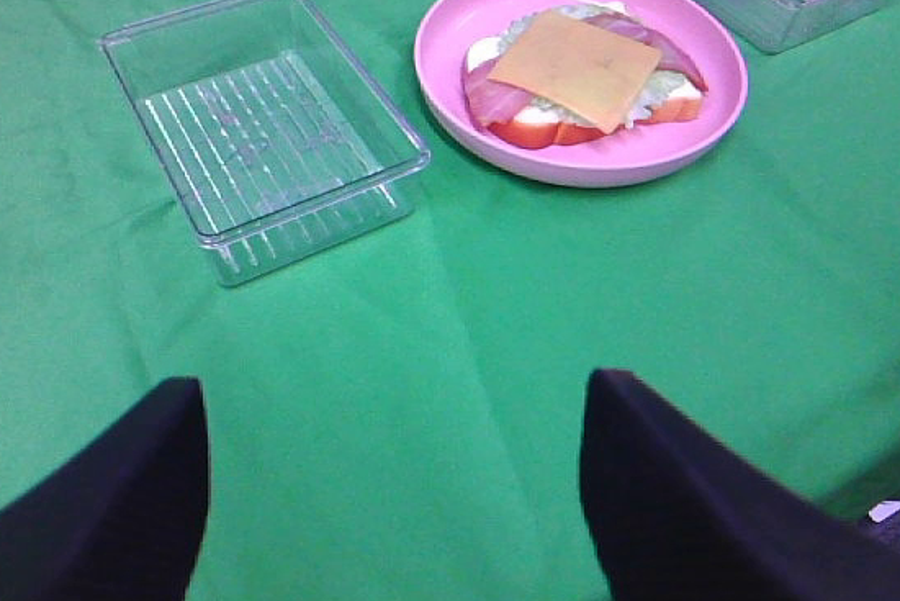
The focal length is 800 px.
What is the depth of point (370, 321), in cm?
42.6
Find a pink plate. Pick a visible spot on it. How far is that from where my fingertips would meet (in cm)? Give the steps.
Where the fingertips would meet: at (390, 430), depth ≈ 12.1 cm
Pink plate: at (483, 4), depth ≈ 58.1 cm
Ahead = object depth - fingertip depth = 58.1 - 12.1 = 46.0 cm
Right of the fingertips ≈ 6.6 cm
Down from the fingertips ≈ -18.5 cm
Total distance = √(ahead² + right² + down²) = √(46.0² + 6.6² + (-18.5)²) = 50.0 cm
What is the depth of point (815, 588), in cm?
6.6
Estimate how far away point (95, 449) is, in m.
0.094
